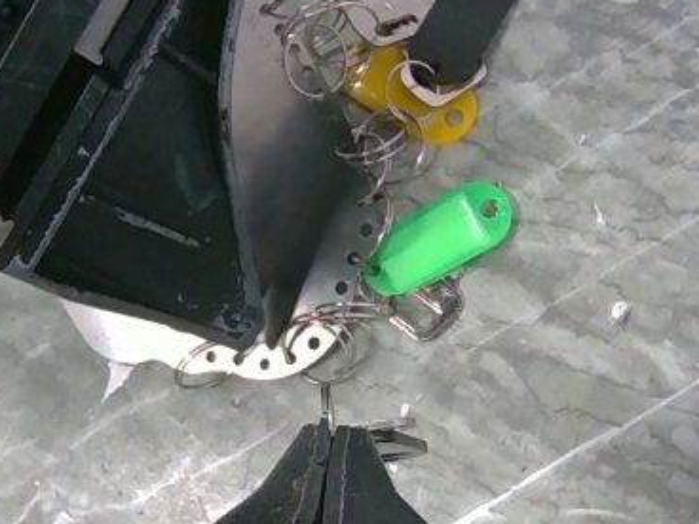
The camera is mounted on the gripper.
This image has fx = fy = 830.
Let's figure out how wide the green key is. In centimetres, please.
2.2cm.
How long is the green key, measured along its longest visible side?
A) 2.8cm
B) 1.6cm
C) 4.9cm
C) 4.9cm
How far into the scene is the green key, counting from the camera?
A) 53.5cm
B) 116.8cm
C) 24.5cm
C) 24.5cm
